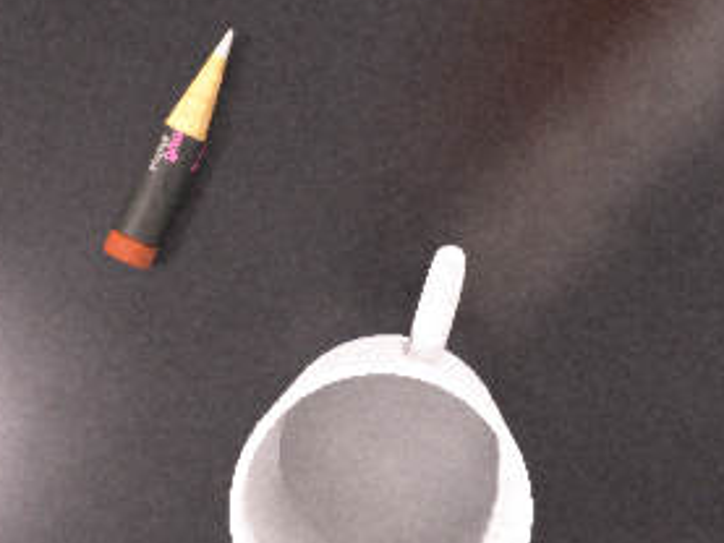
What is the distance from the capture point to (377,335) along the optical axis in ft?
1.608

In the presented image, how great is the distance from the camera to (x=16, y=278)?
0.495m

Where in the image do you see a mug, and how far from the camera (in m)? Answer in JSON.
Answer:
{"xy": [385, 494], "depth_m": 0.487}

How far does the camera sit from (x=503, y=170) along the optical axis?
1.597ft

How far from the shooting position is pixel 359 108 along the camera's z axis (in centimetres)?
48.9

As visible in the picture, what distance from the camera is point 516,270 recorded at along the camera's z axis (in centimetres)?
48.7

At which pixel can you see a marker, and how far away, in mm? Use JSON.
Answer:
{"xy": [168, 168], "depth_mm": 474}

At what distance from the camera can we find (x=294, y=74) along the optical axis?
0.489m

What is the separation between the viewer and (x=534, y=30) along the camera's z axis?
0.485 m
